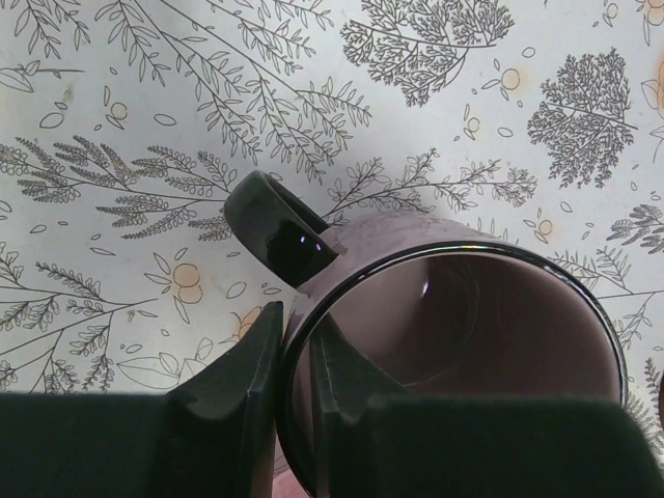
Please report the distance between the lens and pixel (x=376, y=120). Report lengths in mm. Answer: 188 mm
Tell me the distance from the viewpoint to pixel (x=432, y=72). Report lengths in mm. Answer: 190 mm
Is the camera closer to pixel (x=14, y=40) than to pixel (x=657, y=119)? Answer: Yes
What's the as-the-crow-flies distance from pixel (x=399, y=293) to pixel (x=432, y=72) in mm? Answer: 94 mm
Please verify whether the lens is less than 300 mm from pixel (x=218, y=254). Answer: Yes
